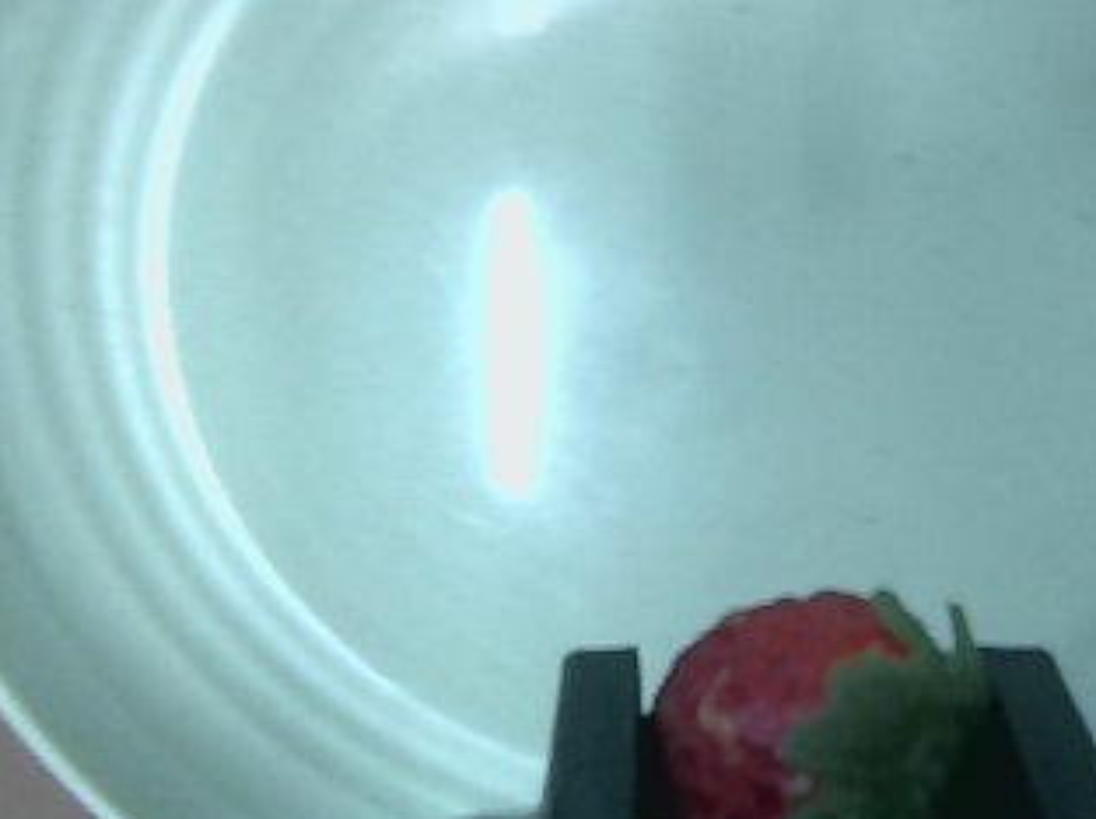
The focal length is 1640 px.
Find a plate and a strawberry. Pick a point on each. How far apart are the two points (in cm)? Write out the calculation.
Plate: pixel (586, 82), depth ≈ 19.8 cm
Strawberry: pixel (814, 719), depth ≈ 12.9 cm
Gap in the image plane ≈ 6.6 cm
Depth gap = 19.8 - 12.9 = 6.9 cm
Straight-line distance = √(gap in the image plane² + depth gap²) = √(6.6² + 6.9²) = 9.5 cm
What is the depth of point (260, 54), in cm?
20.0
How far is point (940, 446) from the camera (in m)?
0.213
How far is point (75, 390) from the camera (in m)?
0.211
